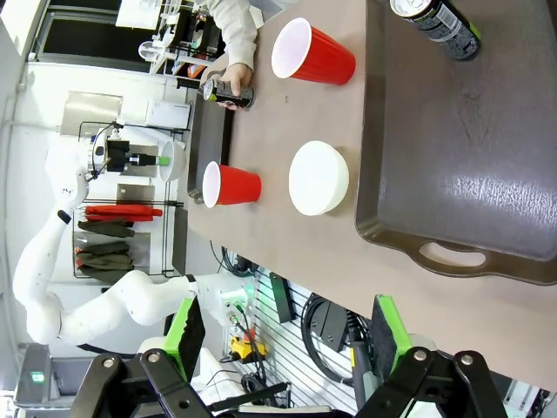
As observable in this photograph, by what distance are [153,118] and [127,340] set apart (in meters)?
2.743

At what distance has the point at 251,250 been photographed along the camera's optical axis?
71.5 centimetres

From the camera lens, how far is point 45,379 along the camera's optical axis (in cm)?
267.7

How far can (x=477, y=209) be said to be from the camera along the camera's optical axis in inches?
11.68

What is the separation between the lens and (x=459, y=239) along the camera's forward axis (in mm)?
317

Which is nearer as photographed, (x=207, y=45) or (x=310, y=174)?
(x=310, y=174)

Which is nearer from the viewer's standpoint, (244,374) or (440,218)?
(440,218)

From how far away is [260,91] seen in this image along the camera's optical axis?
0.699 metres

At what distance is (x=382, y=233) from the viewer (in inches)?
15.81

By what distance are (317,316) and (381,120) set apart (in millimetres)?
486

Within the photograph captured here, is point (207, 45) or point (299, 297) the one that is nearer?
point (299, 297)

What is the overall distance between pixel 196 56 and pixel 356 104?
9.142 ft

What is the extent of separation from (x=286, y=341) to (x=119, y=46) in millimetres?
3383

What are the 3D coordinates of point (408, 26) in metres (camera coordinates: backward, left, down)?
(-0.356, -0.179, -0.262)

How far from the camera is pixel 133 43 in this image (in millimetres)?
2835

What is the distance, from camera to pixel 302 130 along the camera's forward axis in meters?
0.566

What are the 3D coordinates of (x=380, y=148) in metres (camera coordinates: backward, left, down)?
(-0.409, -0.139, -0.092)
